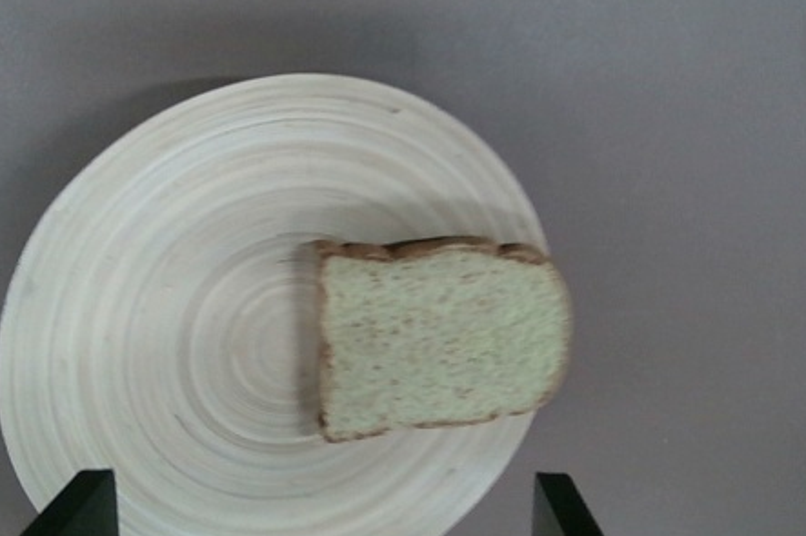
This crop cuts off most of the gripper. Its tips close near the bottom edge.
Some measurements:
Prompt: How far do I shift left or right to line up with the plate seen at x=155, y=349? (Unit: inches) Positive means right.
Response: -4.0

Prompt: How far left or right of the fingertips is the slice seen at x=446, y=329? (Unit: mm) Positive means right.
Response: +53

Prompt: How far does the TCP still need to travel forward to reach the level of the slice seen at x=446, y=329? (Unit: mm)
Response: 232

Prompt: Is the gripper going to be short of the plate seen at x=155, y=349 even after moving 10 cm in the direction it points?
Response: yep

